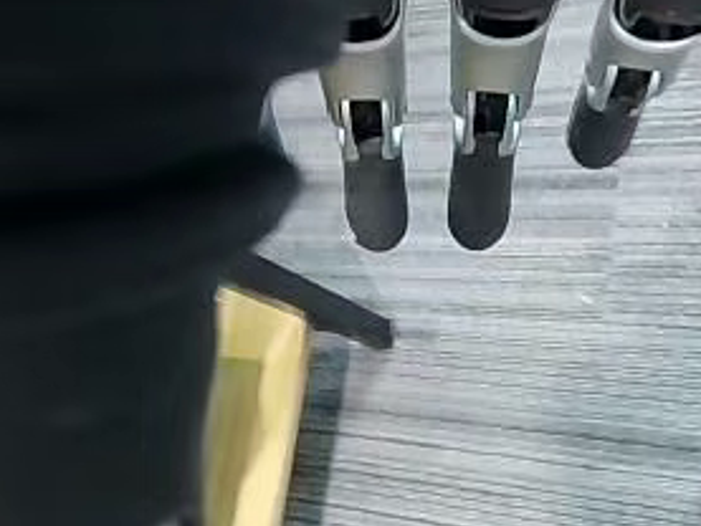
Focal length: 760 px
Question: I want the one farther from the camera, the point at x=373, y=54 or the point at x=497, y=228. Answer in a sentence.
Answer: Seen from the camera, of the point at x=373, y=54 and the point at x=497, y=228 the further one is the point at x=497, y=228.

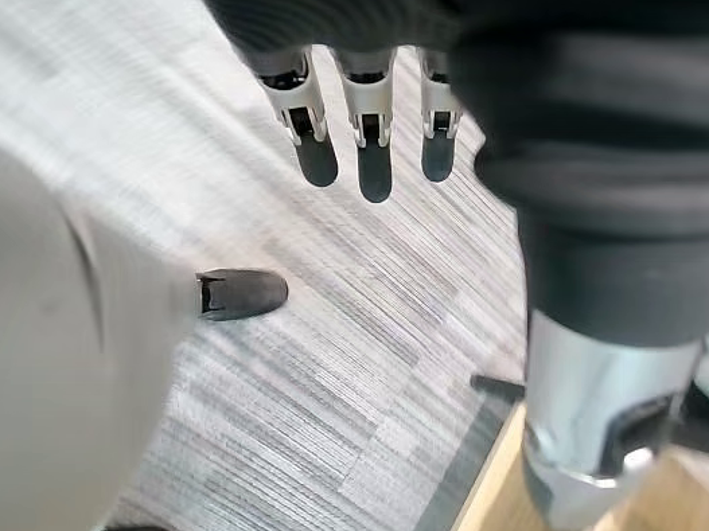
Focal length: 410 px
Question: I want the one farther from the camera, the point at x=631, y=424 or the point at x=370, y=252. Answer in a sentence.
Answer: Seen from the camera, of the point at x=631, y=424 and the point at x=370, y=252 the further one is the point at x=370, y=252.

